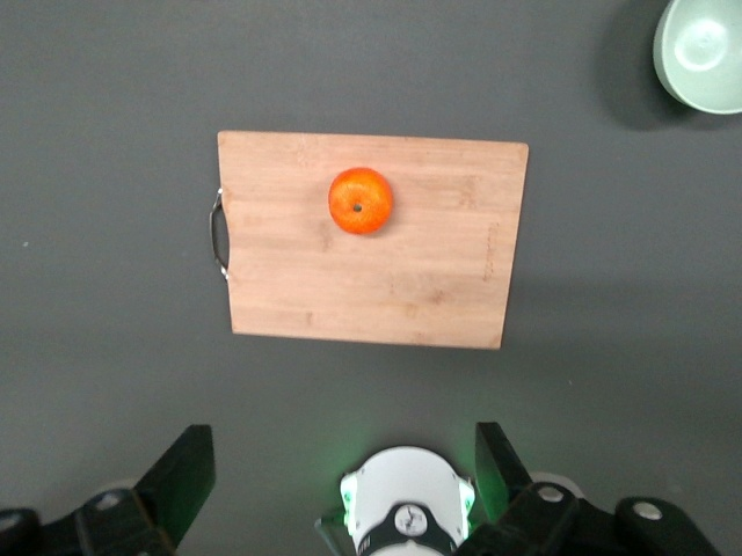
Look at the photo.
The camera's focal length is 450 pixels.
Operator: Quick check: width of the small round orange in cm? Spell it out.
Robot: Six centimetres
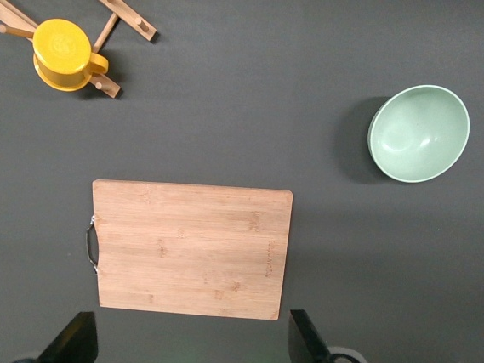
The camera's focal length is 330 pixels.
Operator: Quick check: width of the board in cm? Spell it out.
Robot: Thirty-three centimetres
